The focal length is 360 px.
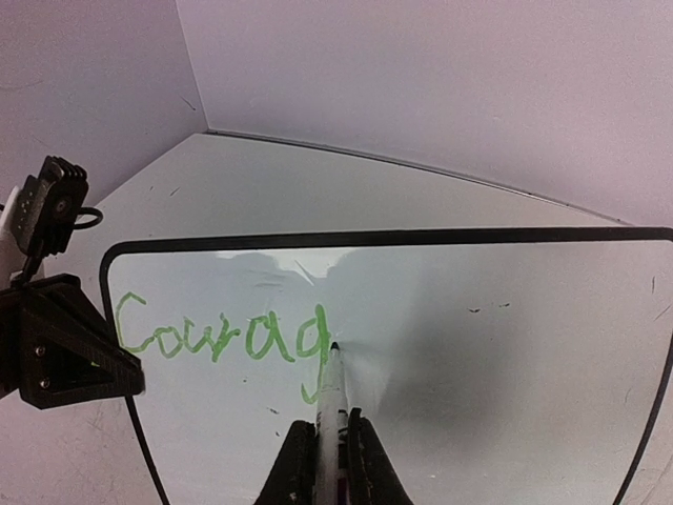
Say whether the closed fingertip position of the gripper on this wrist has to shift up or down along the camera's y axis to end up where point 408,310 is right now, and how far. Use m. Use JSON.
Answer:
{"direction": "up", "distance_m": 0.029}

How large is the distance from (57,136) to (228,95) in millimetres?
358

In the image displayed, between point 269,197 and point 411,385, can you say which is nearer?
point 411,385

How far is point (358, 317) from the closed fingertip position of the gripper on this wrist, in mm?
53

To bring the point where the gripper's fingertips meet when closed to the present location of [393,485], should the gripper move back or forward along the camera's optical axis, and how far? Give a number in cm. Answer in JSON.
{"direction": "back", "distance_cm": 3.2}

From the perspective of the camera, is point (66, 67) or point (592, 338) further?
point (66, 67)

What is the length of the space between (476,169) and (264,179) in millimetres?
334

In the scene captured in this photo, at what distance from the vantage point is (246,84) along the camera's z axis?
0.650 m

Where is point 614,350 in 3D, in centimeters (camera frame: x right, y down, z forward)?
(13.2, 4.5, 12.7)

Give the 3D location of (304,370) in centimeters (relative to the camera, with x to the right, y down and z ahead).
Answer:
(-1.0, 4.9, 14.6)

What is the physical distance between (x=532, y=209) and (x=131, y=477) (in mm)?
550

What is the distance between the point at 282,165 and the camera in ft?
1.905

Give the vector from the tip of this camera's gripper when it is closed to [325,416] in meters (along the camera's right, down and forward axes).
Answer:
(-0.003, -0.005, 0.001)

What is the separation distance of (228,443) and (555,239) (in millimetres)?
175

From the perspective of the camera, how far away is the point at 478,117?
18.39 inches

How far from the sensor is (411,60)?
18.26 inches

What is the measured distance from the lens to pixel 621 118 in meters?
0.342

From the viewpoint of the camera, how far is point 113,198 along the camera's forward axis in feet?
1.904

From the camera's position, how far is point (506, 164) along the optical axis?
1.606 ft

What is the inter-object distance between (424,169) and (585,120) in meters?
0.268

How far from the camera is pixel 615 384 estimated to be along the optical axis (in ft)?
0.424

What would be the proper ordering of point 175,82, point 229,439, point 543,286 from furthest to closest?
1. point 175,82
2. point 229,439
3. point 543,286

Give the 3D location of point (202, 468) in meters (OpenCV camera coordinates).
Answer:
(-0.069, 0.118, 0.167)

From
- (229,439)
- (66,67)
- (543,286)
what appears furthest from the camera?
(66,67)

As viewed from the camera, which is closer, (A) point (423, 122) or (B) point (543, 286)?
(B) point (543, 286)

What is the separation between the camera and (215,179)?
0.575 m

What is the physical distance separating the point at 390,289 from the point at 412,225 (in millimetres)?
318
